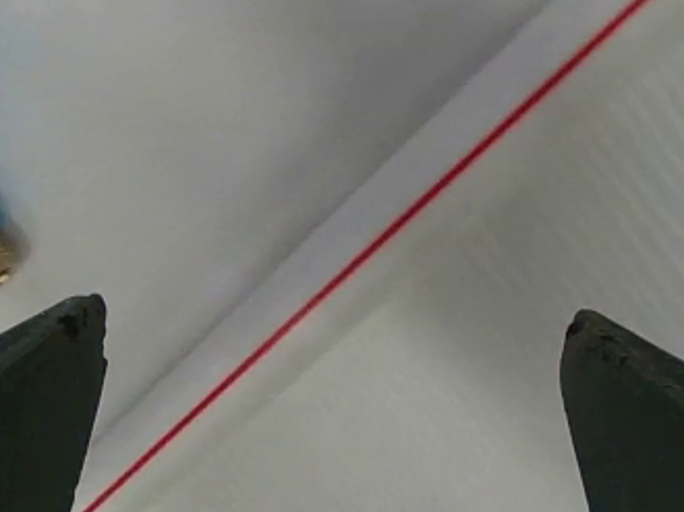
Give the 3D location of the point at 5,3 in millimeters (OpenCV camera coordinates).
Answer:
(-95, -72, 226)

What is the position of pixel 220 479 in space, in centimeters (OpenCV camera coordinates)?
(-3.8, 7.0, 25.8)

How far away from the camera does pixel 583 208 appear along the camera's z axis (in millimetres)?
202

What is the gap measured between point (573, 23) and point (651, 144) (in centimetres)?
3.7

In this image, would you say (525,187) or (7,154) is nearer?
(525,187)

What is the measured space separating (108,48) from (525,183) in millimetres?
119

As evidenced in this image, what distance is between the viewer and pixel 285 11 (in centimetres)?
20.6

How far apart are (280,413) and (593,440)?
5.03 inches

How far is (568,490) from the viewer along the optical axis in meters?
0.23

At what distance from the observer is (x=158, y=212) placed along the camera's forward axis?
0.23 meters

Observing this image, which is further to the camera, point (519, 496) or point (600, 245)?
point (519, 496)

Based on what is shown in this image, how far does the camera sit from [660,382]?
106mm

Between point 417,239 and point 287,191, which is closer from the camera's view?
point 417,239

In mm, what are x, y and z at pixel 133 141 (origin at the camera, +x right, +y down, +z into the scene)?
(-59, -32, 229)

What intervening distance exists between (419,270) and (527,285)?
2.9 centimetres

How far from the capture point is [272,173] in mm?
221

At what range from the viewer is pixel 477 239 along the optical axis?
0.21m

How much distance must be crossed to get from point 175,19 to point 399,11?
61mm

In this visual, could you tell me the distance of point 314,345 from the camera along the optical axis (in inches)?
8.59

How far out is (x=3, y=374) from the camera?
4.33 inches

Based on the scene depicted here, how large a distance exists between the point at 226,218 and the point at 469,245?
68mm
